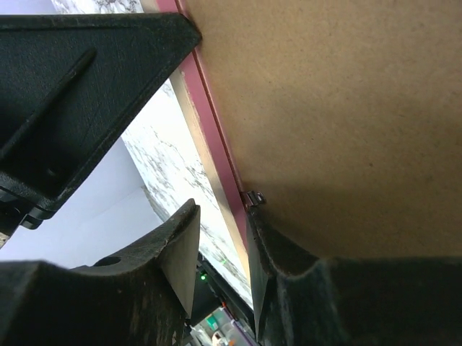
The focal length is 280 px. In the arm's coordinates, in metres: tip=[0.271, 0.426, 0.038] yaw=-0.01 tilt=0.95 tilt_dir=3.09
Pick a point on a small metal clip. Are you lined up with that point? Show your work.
Small metal clip: at (253, 197)
Spot straight below the gripper: (235, 204)
Gap right in the image: about 0.007 m
Gap up in the image: about 0.009 m
Image right, in the arm's axes = (cos(yaw), sin(yaw)) = (cos(-0.01), sin(-0.01)) = (1.000, -0.010)
Image up, in the arm's axes = (-sin(yaw), cos(yaw)) = (0.010, 1.000)
Move = gap right * image right + gap up * image up = 0.007 * (1.000, -0.010) + 0.009 * (0.010, 1.000) = (0.007, 0.009) m
Target = tip + move = (0.271, 0.426) + (0.007, 0.009) = (0.278, 0.435) m
Distance to move = sqrt(0.007^2 + 0.009^2) = 0.011 m
Lined up (within 0.02 m)? 0.011 < 0.02, so yes
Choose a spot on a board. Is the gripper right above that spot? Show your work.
Board: at (346, 108)
Spot straight below the gripper: (235, 204)
Gap right in the image: about 0.040 m
Gap up in the image: about 0.080 m
Image right, in the arm's axes = (cos(yaw), sin(yaw)) = (cos(-0.01), sin(-0.01)) = (1.000, -0.010)
Image up, in the arm's axes = (-sin(yaw), cos(yaw)) = (0.010, 1.000)
Move = gap right * image right + gap up * image up = 0.040 * (1.000, -0.010) + 0.080 * (0.010, 1.000) = (0.041, 0.080) m
Target = tip + move = (0.271, 0.426) + (0.041, 0.080) = (0.312, 0.506) m
Distance to move = sqrt(0.041^2 + 0.080^2) = 0.090 m
Lined up (within 0.02 m)? 0.090 >= 0.02, so no
